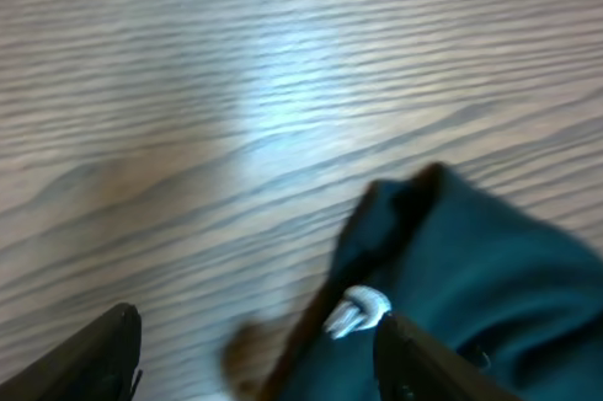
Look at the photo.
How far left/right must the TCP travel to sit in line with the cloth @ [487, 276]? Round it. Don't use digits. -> Right: ten centimetres
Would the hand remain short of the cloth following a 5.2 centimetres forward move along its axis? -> Yes
